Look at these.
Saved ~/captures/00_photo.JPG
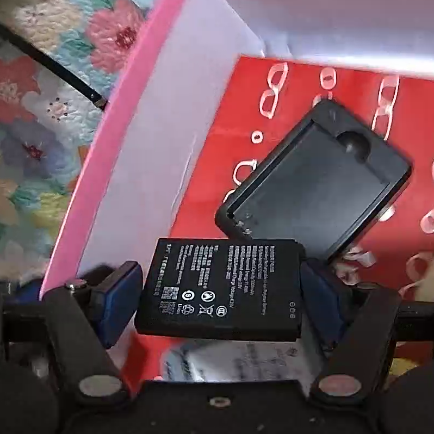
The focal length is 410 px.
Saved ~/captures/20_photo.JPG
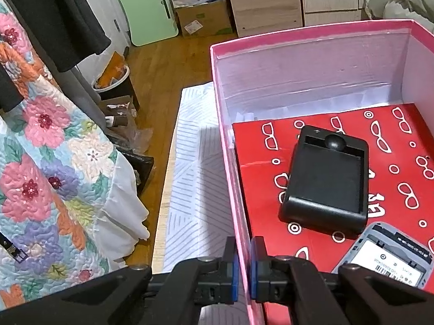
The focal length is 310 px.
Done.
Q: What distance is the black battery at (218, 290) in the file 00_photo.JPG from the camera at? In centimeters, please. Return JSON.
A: {"answer_cm": 12.6}
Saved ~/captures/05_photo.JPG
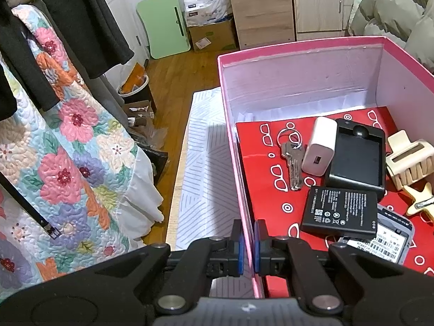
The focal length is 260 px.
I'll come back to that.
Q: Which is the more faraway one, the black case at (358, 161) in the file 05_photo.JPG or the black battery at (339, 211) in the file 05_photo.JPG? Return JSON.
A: {"answer": "black case"}
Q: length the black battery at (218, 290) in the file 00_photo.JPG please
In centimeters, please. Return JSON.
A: {"answer_cm": 5.1}
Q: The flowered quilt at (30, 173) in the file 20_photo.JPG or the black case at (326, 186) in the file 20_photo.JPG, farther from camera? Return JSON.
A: {"answer": "flowered quilt"}
